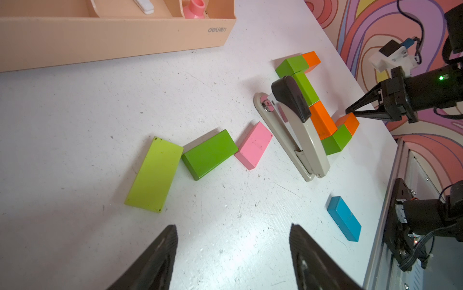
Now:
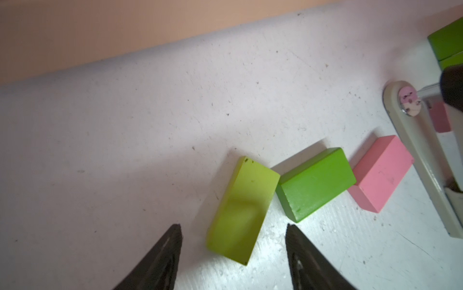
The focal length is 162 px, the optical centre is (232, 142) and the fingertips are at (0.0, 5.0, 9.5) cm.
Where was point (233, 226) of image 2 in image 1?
[147, 185]
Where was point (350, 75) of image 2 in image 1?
[231, 89]
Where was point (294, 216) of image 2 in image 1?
[197, 175]
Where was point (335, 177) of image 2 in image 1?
[223, 147]
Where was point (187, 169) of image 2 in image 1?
[107, 153]
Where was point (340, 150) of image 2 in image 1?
[225, 130]
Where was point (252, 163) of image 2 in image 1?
[160, 140]
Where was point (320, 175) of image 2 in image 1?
[212, 146]
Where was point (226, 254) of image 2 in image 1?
[140, 206]
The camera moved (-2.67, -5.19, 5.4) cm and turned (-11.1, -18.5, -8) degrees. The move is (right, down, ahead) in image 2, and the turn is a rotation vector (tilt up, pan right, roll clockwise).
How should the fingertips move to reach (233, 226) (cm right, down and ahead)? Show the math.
Match in image 1: (147, 185)
Lens distortion: small
Corrected for the turn = (147, 185) rotated by (11.1, 18.5, 8) degrees = (205, 143)
Disparity in y = 143 − 226 = -83 px
Pixels from centre = 143 − 142 = 1 px
Depth = (focal length × move down − pixels from centre × move ahead) / disparity = (162 × (-5.19) − 1 × 5.4) / (-83) = (-840.78 − 5.4) / (-83) = -846.18 / (-83) = 10.2 cm
Right of the camera ≈ 0.1 cm
Down from the camera ≈ 4.9 cm
From the fingertips = (right, down, depth) − fingertips = (0.1, 4.9, 10.2) − (0.0, 5.0, 9.5) = (0.1, -0.1, 0.7) cm
Would closing now pinch that exact spot? maybe
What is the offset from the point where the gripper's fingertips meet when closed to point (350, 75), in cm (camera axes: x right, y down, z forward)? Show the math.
Match in image 1: (231, 89)
Lens distortion: small
Corrected for the turn = (231, 89) rotated by (11.1, 18.5, 8) degrees = (299, 51)
Disparity in x = 299 − 350 = -51 px
Pixels from centre = 299 − 232 = 67 px
Depth = (focal length × move right − pixels from centre × move ahead) / disparity = (162 × (-2.67) − 67 × 5.4) / (-51) = (-432.54 − 361.8) / (-51) = -794.34 / (-51) = 15.6 cm
Right of the camera ≈ 11.5 cm
Down from the camera ≈ -6.1 cm
From the fingertips = (right, down, depth) − fingertips = (11.5, -6.1, 15.6) − (0.0, 5.0, 9.5) = (11.5, -11.1, 6.1) cm
Would closing now pinch that exact spot? no
